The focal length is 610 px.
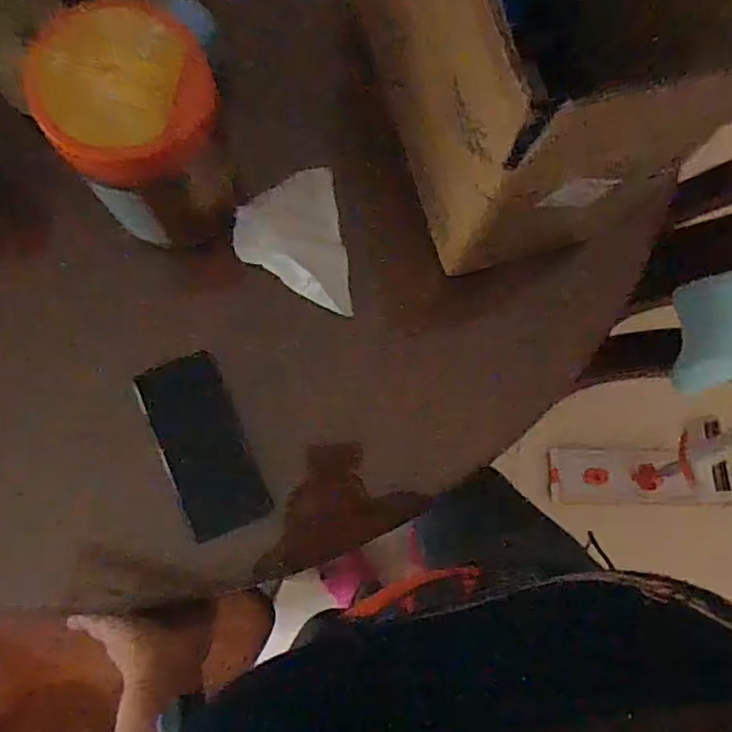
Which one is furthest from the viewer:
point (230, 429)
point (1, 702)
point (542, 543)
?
point (1, 702)

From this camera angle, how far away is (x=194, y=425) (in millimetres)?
589

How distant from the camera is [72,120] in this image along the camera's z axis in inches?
17.68

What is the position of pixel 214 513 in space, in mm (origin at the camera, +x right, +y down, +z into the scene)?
(-144, 140, 579)

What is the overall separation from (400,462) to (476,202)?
0.273 metres

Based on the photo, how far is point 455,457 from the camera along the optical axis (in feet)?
2.093

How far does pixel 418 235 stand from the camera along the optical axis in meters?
0.627

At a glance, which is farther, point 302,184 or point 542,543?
point 542,543

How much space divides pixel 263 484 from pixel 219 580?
95mm

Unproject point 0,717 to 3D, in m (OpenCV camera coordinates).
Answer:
(-0.542, 0.521, 0.907)

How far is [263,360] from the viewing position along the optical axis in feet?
1.978

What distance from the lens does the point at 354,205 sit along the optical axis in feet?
2.081

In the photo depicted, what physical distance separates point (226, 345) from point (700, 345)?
52.1 cm

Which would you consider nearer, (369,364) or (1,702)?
(369,364)

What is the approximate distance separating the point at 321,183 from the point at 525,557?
541 mm

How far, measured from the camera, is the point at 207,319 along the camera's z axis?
597mm

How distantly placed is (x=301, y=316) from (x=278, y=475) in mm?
158

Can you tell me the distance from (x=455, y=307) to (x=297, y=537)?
281 millimetres

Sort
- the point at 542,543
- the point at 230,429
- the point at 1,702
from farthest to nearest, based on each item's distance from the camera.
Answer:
the point at 1,702 → the point at 542,543 → the point at 230,429

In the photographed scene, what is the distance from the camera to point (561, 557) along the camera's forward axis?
31.25 inches

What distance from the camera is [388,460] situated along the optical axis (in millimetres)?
619

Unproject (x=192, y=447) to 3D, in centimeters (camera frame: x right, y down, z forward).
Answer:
(-16.6, 7.9, 58.6)
